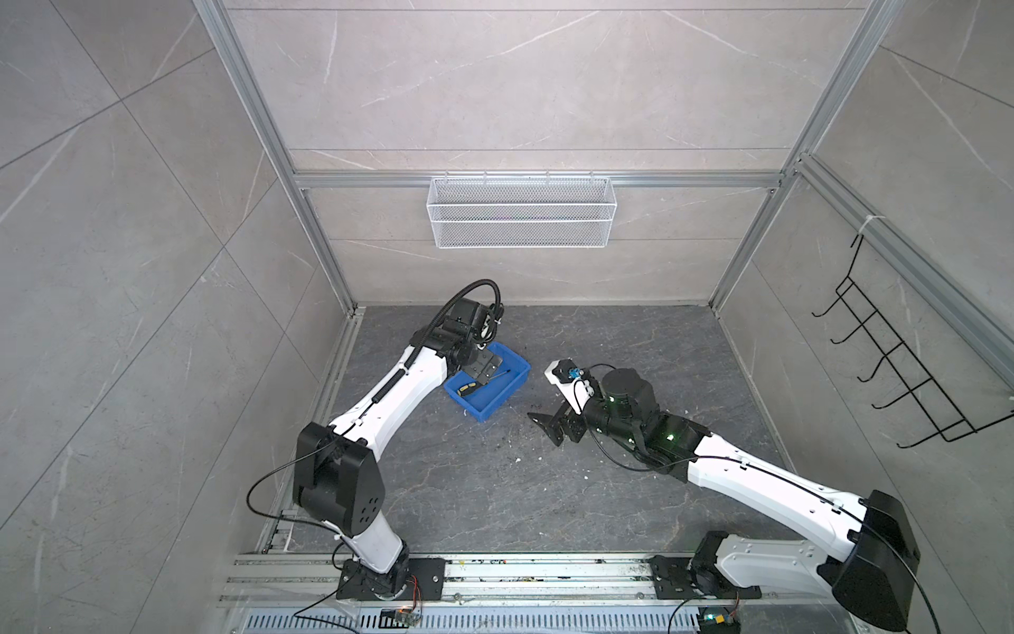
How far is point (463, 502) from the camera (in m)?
0.85
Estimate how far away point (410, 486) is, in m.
0.87
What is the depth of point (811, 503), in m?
0.45
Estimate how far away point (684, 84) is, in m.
0.80
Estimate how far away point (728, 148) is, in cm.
90.4
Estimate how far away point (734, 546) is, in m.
0.63
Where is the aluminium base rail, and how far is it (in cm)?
(498, 594), 74.0 cm
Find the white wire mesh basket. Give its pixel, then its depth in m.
(460, 218), 0.959 m
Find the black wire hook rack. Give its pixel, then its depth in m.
(938, 431), 0.607 m
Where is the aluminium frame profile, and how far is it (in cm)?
(215, 14), 68.9 cm
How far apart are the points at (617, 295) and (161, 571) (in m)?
1.21
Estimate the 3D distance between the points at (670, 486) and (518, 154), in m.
0.84
